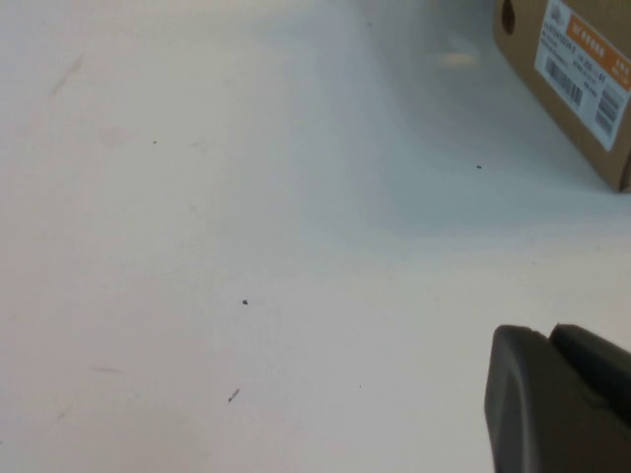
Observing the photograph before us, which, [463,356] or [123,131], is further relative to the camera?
[123,131]

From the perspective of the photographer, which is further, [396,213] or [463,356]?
[396,213]

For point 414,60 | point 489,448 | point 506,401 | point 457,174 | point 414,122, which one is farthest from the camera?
point 414,60

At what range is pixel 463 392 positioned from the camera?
0.24 metres

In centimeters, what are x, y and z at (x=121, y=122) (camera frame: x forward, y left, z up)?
(40.8, 12.9, 8.6)

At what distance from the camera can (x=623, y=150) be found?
0.32m

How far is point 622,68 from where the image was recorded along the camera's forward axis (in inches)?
12.22

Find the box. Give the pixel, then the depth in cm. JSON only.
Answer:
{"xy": [567, 89], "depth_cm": 36.7}

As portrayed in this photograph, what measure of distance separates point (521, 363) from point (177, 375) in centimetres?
18.8

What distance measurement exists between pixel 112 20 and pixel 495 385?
1.726 feet

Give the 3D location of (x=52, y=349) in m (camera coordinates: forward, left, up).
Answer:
(0.267, 0.115, -0.044)

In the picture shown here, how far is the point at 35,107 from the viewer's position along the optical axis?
425mm

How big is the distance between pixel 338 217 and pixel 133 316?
12.0cm

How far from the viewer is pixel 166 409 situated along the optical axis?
0.24 m

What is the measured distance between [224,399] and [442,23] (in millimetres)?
393

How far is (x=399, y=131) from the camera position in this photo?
1.277 ft

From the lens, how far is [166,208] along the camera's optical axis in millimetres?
339

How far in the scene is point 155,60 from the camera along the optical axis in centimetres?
47.4
